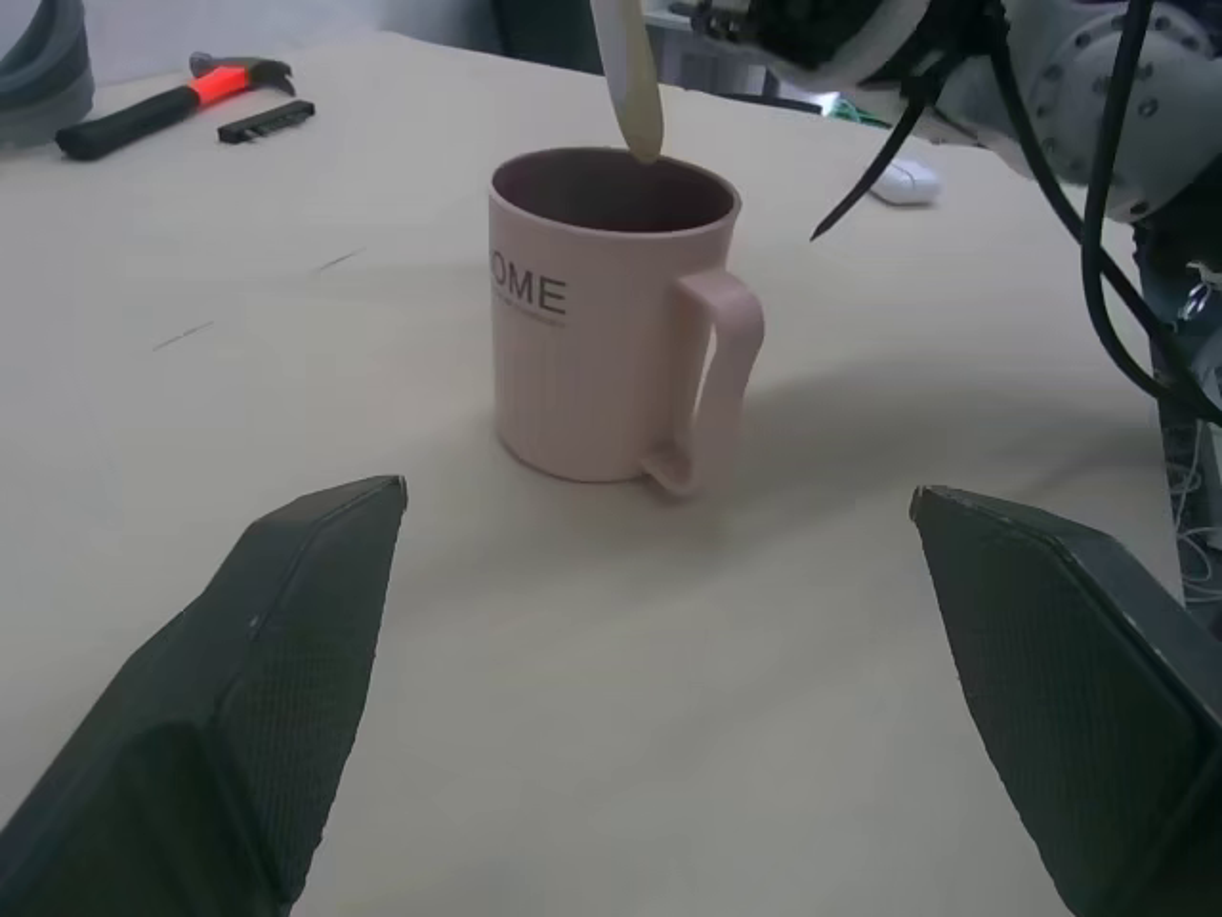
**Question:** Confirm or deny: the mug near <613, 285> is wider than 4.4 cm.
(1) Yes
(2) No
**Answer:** 1

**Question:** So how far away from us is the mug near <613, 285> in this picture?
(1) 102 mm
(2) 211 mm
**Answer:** 2

